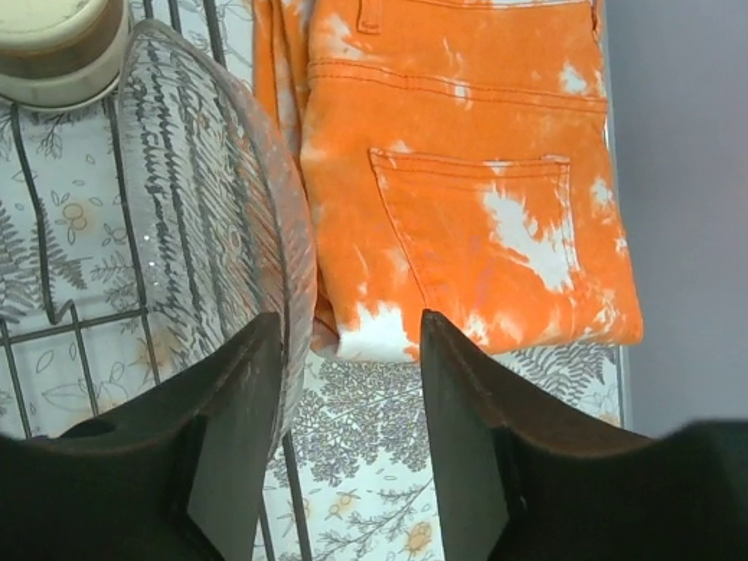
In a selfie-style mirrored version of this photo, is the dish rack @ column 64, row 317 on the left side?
no
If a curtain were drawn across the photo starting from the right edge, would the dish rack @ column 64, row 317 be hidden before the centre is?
no
